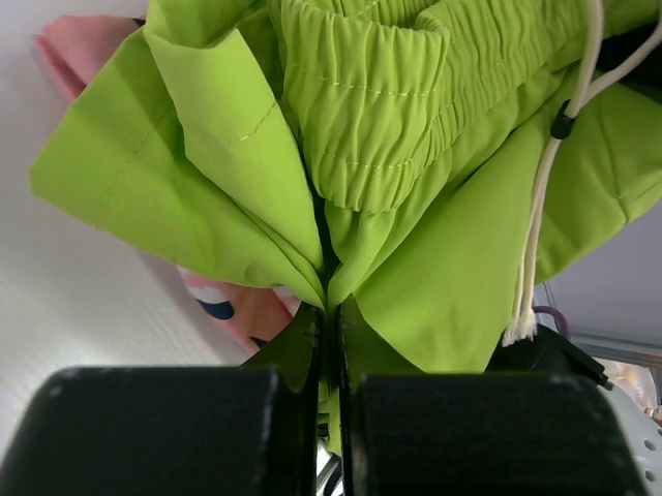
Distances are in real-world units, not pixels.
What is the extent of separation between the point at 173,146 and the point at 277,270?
0.160 feet

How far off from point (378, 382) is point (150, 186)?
0.110 metres

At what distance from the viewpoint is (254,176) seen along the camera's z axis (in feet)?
0.376

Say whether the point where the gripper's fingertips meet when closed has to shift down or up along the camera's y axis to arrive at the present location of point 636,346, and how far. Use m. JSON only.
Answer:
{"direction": "down", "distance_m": 0.125}

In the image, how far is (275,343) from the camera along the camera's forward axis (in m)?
0.096

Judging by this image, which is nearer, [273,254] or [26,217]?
[273,254]

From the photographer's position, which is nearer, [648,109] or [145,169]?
[145,169]

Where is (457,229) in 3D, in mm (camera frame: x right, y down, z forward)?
(56, -10, 184)

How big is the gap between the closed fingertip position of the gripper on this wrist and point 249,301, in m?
0.094

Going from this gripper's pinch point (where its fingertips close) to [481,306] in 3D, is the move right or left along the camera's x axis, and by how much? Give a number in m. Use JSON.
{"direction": "right", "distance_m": 0.074}

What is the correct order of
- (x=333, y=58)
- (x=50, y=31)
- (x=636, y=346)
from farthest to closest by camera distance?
(x=636, y=346), (x=50, y=31), (x=333, y=58)

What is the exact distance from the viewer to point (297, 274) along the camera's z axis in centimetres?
12.5

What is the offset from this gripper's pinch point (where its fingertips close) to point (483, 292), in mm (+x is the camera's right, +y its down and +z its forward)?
(74, 3, 47)

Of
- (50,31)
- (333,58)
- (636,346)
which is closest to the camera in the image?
(333,58)

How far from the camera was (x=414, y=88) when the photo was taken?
12.5 centimetres

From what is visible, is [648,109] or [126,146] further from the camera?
[648,109]

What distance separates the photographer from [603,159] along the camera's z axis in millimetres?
219

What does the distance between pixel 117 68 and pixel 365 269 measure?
9.5cm

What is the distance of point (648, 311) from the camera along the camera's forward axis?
0.558m

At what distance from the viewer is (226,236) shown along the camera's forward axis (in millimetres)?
126

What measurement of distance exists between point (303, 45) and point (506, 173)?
124 mm

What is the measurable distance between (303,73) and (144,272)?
0.527 ft

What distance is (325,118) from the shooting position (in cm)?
12.5

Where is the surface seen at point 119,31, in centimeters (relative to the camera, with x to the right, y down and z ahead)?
(-10.2, -10.4, 19.0)

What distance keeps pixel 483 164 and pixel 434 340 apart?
8.7 cm

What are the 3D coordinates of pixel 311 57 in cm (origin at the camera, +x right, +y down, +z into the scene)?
(-0.7, -5.7, 11.9)

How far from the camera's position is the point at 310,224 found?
0.423ft
